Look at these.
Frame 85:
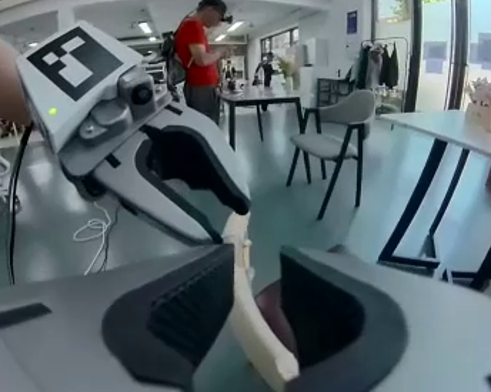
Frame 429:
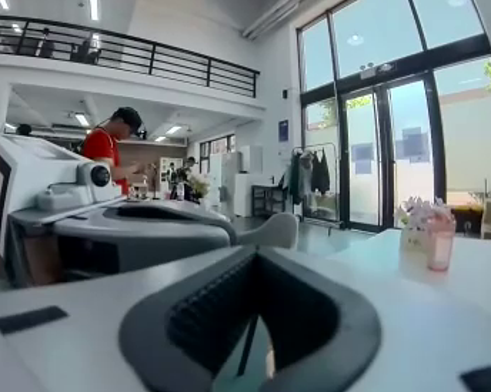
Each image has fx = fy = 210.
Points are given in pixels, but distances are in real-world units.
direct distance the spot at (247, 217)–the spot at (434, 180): 3.8 metres
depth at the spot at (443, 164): 2.3 metres
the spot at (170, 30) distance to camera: 3.9 metres
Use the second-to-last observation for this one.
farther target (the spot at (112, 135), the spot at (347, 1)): the spot at (347, 1)
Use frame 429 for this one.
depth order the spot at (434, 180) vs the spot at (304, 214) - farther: the spot at (304, 214)
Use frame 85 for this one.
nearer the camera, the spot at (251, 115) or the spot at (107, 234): the spot at (107, 234)
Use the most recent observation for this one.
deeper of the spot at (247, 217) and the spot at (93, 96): the spot at (247, 217)
